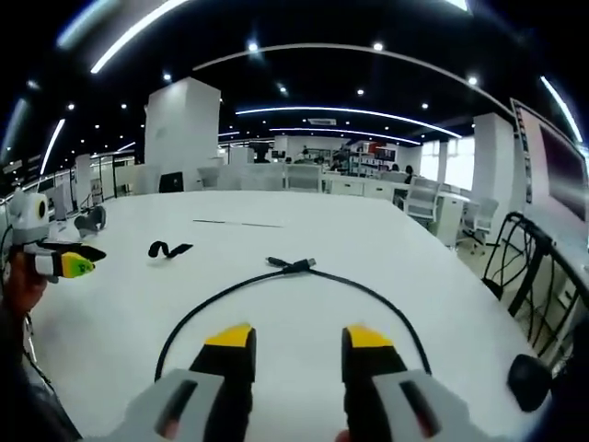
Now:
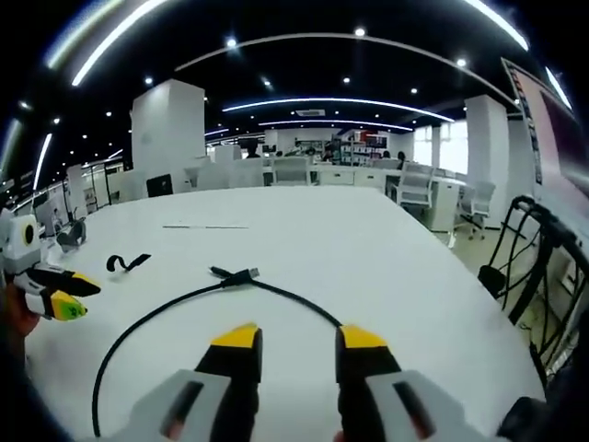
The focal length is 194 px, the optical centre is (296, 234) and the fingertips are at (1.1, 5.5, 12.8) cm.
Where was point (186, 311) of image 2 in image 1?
[245, 297]
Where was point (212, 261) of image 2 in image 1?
[259, 254]
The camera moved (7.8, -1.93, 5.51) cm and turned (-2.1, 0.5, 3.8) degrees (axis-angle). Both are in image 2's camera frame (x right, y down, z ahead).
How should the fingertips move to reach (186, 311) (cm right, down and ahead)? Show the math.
In image 1: (245, 297)
Lens distortion: too large to triangulate
Depth by eye ≈ 19.5 cm
Right of the camera ≈ -13.4 cm
Down from the camera ≈ 9.4 cm
Offset = (right, down, depth) - fingertips = (-13.4, 9.4, 19.5) - (1.1, 5.5, 12.8) = (-14.5, 3.9, 6.7) cm
Is that point where the fingertips would close? no
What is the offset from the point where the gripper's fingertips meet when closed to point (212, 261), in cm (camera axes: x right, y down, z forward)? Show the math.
In image 1: (259, 254)
Lens distortion: too large to triangulate
Depth by eye ≈ 30.6 cm
Right of the camera ≈ -14.4 cm
Down from the camera ≈ 4.7 cm
Offset = (right, down, depth) - fingertips = (-14.4, 4.7, 30.6) - (1.1, 5.5, 12.8) = (-15.5, -0.8, 17.8) cm
Is that point where the fingertips would close? no
